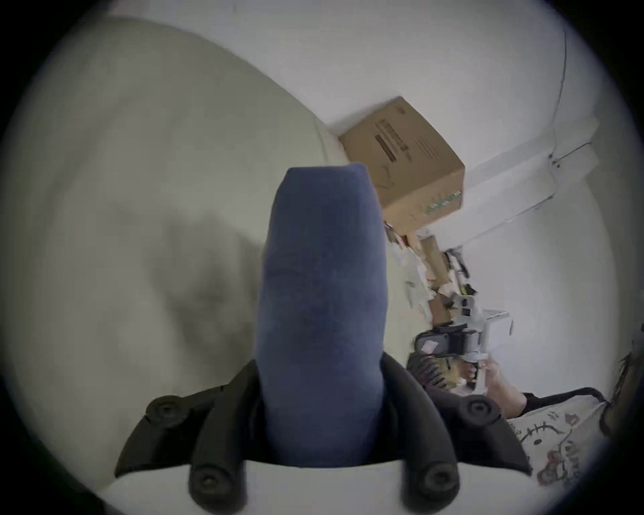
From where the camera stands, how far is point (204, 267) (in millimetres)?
158

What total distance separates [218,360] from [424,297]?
908 mm

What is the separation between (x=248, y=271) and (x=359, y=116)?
117.2 cm

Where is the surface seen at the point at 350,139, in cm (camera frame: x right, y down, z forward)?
(17.0, -71.2, 99.5)

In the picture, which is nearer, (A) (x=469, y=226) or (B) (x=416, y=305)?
(B) (x=416, y=305)

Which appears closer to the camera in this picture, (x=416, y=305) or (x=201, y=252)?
(x=201, y=252)

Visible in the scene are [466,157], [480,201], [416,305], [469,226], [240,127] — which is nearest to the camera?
[240,127]

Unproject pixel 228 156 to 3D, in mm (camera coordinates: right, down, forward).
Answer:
(-137, -149, 233)

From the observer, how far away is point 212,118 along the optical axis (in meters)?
0.225

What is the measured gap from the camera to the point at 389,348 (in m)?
0.404

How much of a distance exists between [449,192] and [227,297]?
3.469 ft

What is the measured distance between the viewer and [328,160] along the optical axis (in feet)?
1.991

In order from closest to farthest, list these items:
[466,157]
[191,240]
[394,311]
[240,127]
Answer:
[191,240], [240,127], [394,311], [466,157]

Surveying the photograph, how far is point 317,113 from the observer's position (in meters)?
0.856

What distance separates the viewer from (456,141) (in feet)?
3.792

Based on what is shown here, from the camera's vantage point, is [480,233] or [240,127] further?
[480,233]

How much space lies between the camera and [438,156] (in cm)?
69.4

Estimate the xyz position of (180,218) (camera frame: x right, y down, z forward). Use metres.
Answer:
(-0.138, -0.039, 0.150)

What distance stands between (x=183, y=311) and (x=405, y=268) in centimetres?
87.4

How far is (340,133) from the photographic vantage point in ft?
3.398

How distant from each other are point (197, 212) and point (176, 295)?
90 mm

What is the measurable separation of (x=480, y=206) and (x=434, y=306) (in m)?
1.755

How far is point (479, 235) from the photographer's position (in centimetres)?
261.1
